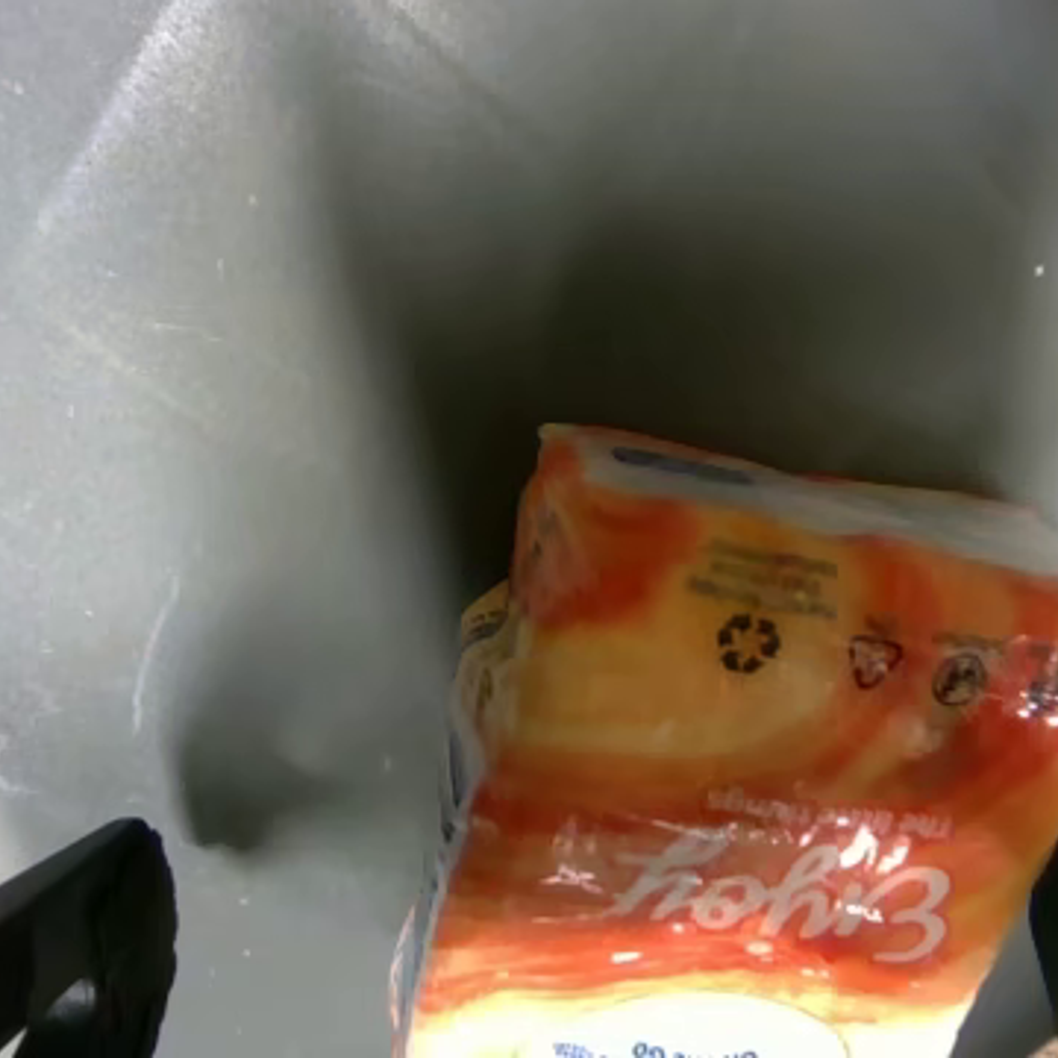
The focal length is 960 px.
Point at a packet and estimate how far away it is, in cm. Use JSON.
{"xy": [800, 674], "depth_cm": 7.3}
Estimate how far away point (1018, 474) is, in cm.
9.8
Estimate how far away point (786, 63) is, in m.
0.079
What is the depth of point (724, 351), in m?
0.090
